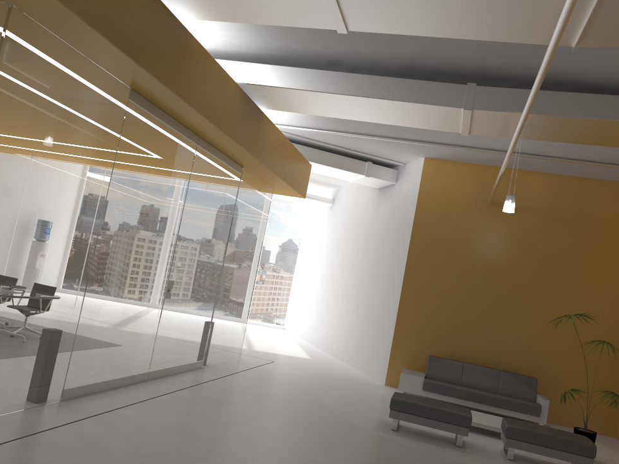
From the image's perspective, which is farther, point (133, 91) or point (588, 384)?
point (588, 384)

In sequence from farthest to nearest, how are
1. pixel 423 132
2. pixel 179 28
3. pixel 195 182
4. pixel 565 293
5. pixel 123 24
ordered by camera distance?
1. pixel 565 293
2. pixel 423 132
3. pixel 195 182
4. pixel 179 28
5. pixel 123 24

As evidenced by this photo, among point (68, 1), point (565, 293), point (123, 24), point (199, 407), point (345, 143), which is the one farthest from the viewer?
point (345, 143)

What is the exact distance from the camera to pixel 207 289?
8706 millimetres

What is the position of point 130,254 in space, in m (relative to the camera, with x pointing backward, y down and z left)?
(-6.46, 0.26, 2.05)

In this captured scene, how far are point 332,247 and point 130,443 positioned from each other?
11.1 metres

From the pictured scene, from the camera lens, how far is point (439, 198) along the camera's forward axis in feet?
36.1

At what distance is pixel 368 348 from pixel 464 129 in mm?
5870

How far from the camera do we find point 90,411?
18.1 ft

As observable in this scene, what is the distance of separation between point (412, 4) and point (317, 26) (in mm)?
1088

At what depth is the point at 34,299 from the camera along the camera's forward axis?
5.05 metres

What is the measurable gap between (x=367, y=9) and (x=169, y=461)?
4.21 metres

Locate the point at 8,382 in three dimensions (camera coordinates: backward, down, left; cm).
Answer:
(-491, 131, 262)

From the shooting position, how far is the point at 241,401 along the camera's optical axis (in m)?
7.16

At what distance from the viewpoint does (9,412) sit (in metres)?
4.98

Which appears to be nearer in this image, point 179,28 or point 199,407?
point 179,28

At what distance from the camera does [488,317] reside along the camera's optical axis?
10498 mm

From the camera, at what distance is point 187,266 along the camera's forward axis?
791cm

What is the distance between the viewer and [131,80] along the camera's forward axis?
567 centimetres

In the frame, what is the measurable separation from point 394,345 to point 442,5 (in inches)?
289

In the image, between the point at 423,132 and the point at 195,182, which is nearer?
the point at 195,182

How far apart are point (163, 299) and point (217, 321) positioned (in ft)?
6.57

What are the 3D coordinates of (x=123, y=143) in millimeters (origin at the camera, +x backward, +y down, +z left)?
(-5984, -938, 1975)
